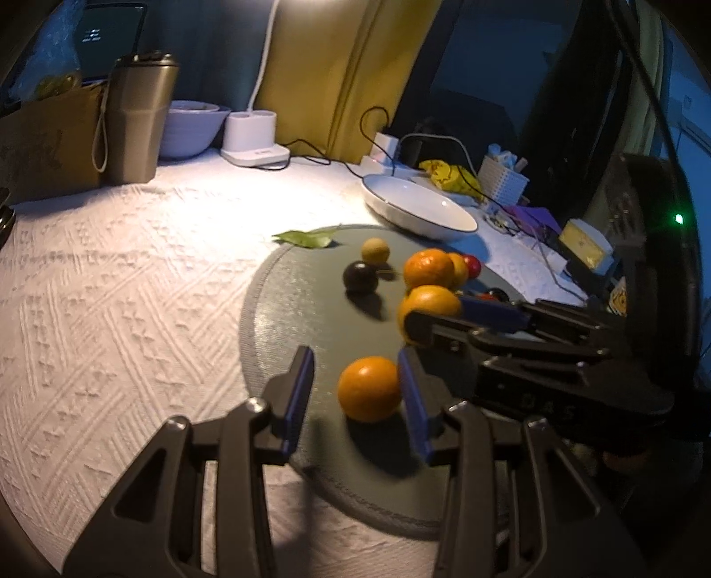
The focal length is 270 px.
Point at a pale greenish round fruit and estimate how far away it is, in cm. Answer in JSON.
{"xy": [373, 251], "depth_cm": 23.2}
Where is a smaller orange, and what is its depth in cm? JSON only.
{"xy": [430, 266], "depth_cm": 20.9}
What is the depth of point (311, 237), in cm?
24.9
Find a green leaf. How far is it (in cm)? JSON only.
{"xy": [314, 239], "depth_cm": 24.6}
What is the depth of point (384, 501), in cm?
10.1
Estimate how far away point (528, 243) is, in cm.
44.4
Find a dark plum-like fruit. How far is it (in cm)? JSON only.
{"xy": [359, 275], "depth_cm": 19.4}
